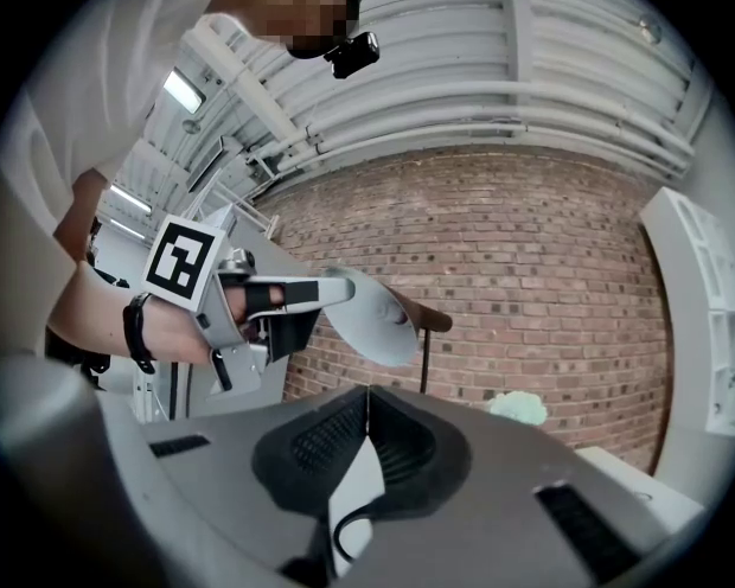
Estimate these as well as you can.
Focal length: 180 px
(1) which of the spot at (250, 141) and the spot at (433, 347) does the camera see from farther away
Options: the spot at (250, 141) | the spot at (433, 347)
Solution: the spot at (250, 141)
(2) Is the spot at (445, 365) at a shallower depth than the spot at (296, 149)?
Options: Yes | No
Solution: Yes
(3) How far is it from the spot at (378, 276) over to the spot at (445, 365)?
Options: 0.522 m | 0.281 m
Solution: 0.522 m
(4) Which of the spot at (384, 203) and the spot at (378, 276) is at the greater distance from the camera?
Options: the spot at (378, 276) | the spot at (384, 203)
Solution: the spot at (384, 203)
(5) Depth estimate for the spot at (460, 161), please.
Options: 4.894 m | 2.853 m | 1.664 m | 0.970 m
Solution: 0.970 m
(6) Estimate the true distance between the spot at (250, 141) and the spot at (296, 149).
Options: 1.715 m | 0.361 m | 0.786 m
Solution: 0.786 m
